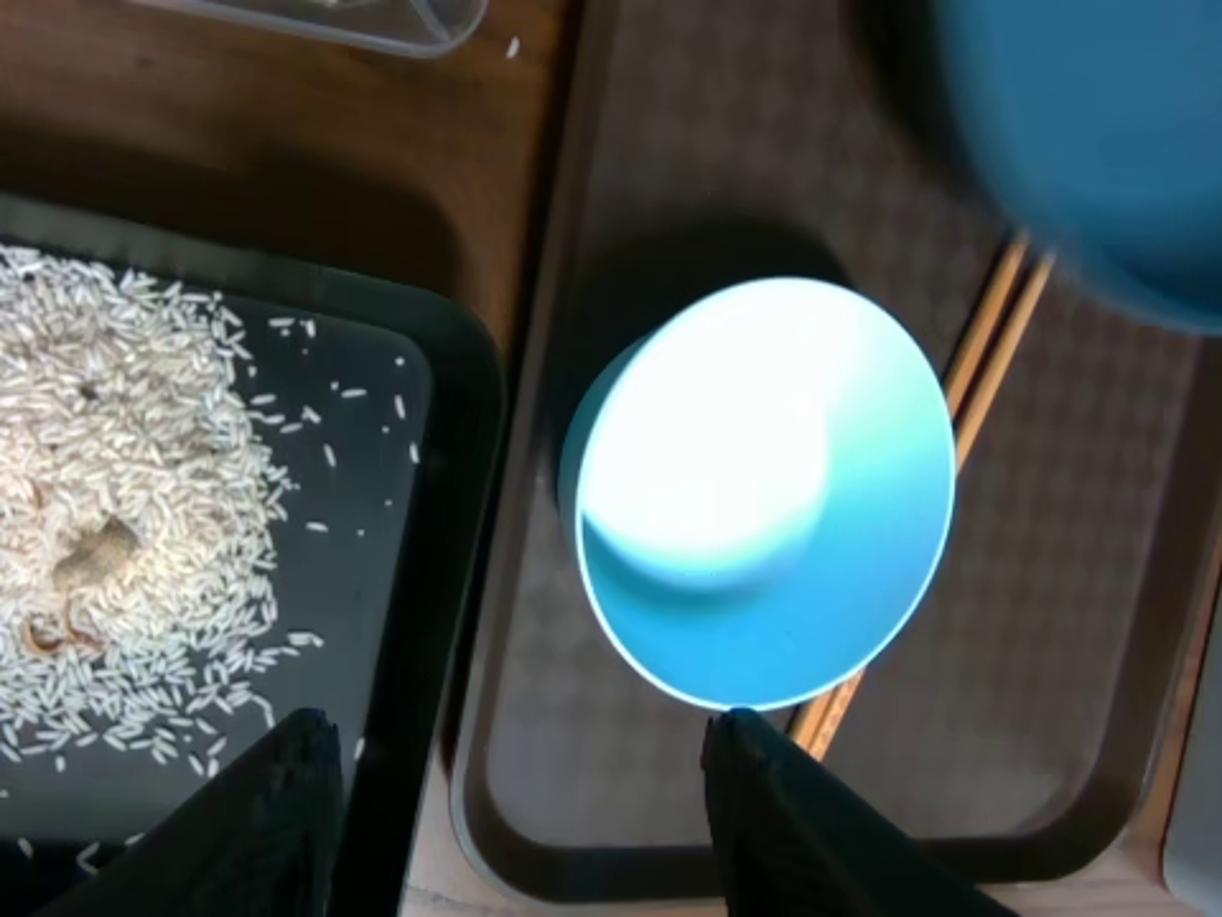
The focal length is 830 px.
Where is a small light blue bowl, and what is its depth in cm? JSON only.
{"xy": [752, 625], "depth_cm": 25.9}
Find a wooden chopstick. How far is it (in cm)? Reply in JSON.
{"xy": [996, 332], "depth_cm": 29.6}
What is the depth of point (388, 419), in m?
0.24
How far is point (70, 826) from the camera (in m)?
0.23
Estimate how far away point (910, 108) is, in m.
0.27
